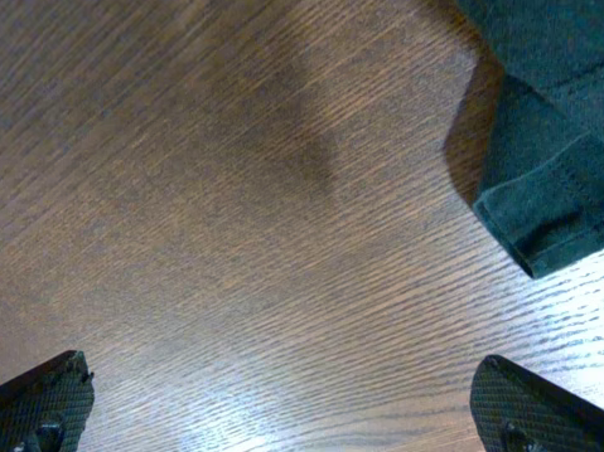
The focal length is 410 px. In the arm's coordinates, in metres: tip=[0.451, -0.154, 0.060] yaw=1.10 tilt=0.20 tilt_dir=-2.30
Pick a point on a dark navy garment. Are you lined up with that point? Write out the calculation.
Dark navy garment: pixel (588, 125)
Spot straight below the gripper: (314, 253)
Offset right in the image ≈ 0.068 m
Offset up in the image ≈ 0.054 m
Image right, in the arm's axes = (cos(yaw), sin(yaw)) = (cos(1.10), sin(1.10)) = (0.454, 0.891)
Image up, in the arm's axes = (-sin(yaw), cos(yaw)) = (-0.891, 0.454)
Move = offset right · image right + offset up · image up = 0.068 · (0.454, 0.891) + 0.054 · (-0.891, 0.454) = (-0.017, 0.085) m
Goal = tip + move = (0.451, -0.154) + (-0.017, 0.085) = (0.434, -0.069) m
Length of the move = √((-0.017)² + 0.085²) = 0.087 m
Lined up (within 0.02 m)? 0.087 ≥ 0.02, so no
